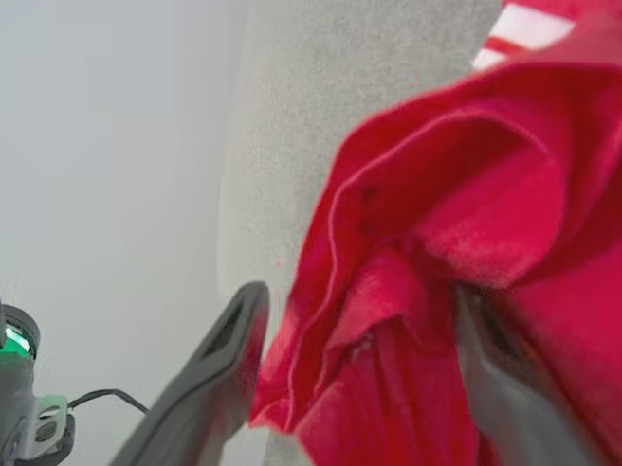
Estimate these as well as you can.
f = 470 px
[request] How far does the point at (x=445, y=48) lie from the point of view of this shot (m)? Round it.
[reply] 0.18 m
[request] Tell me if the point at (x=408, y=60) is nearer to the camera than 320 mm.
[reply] yes
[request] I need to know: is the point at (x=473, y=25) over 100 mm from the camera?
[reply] yes
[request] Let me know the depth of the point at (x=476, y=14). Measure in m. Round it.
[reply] 0.16 m
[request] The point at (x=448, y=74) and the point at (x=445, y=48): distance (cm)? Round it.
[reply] 1 cm
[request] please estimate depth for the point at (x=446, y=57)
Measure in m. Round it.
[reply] 0.17 m
